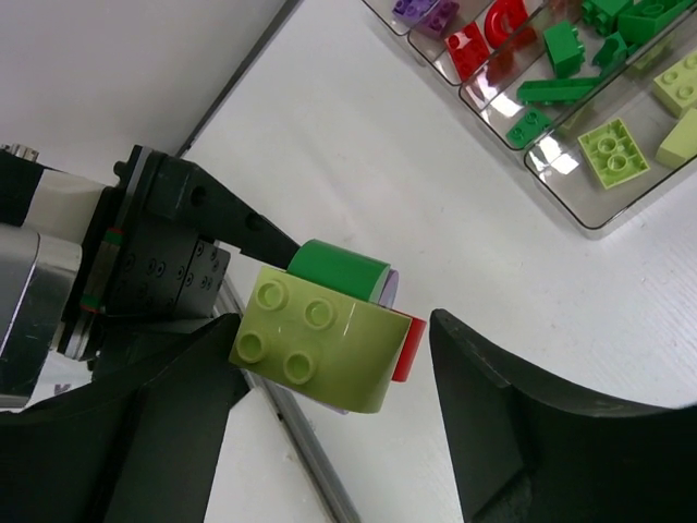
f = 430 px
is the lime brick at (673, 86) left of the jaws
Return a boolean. false
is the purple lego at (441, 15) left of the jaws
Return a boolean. false
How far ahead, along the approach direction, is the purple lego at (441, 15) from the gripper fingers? The purple lego at (441, 15): 36.2 centimeters.
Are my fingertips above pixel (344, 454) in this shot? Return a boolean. True.
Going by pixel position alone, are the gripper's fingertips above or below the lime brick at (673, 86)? In the photo, the gripper's fingertips are below the lime brick at (673, 86).
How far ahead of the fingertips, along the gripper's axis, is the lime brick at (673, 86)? About 21.6 centimeters, forward only.
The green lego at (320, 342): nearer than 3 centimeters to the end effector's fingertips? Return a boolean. true
